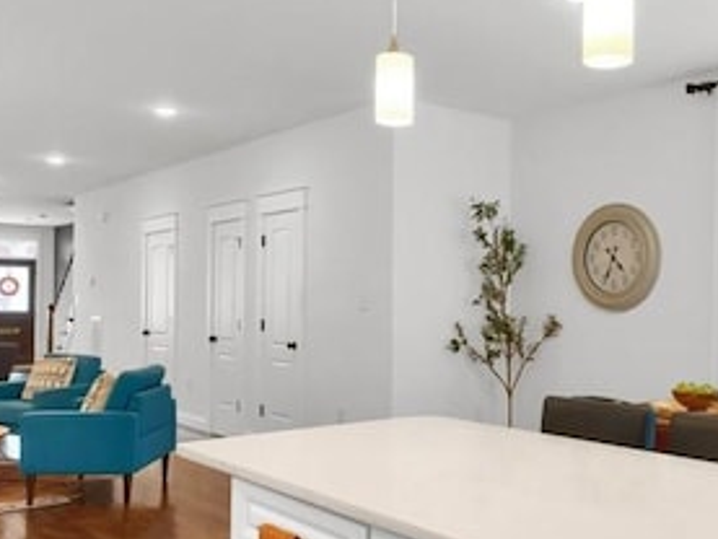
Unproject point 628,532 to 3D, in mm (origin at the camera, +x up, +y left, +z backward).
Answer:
(-451, -462, -1288)

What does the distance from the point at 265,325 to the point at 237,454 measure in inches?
193

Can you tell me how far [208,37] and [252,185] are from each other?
2.73 metres

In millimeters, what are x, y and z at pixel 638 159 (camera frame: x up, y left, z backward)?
(728, -1869, -5122)

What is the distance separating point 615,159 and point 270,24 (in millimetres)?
2426

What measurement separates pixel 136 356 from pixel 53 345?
5605mm

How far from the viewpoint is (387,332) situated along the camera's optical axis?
5.53 m

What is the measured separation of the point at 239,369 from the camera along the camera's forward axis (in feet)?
23.9

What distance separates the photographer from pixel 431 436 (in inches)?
92.2

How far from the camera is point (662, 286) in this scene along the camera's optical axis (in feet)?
16.1

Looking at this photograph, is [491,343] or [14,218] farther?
[14,218]

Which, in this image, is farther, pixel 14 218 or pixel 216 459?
pixel 14 218

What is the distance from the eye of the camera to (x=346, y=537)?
5.29ft

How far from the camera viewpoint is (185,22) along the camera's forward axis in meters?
4.40

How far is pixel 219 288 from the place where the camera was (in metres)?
7.70

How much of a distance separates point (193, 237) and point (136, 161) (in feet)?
3.42

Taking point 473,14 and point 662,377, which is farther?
point 662,377

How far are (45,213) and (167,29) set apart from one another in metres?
9.88

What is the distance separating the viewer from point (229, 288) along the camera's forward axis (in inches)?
296

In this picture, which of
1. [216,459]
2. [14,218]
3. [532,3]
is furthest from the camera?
[14,218]

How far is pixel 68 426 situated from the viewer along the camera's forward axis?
5.04 meters

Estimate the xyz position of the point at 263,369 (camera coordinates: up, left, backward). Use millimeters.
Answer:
(-865, 774, -6949)

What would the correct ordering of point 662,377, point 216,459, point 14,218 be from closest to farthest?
point 216,459 → point 662,377 → point 14,218
